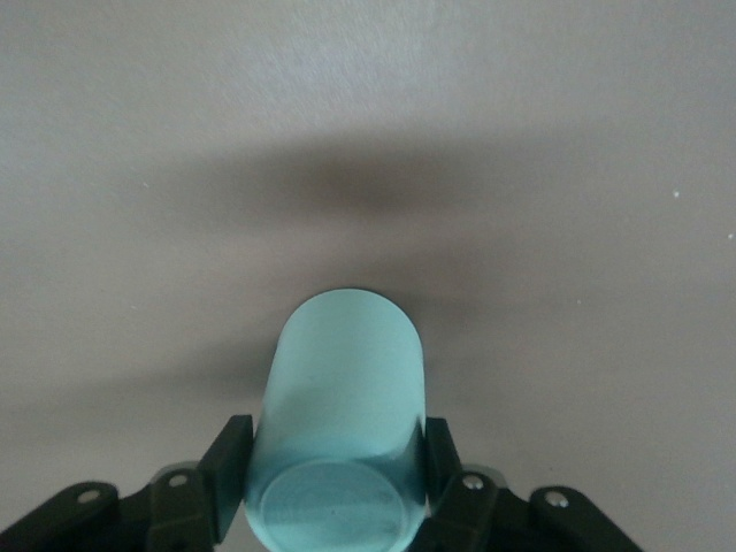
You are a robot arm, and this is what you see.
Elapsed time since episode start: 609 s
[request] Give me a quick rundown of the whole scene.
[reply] Two black gripper fingers come in from the bottom corners with a pale mint green cup between them. Behind it is a plain greyish surface with soft shadows and a few tiny white specks.
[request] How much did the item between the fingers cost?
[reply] The photo doesn't show a price, so I can't tell.
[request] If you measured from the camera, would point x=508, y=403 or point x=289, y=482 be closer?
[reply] point x=289, y=482
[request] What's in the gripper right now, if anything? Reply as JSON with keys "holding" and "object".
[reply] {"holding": true, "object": "mint green cup"}
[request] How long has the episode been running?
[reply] It's been running for 609 s.
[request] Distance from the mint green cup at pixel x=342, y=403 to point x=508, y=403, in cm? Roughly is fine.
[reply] about 11 cm
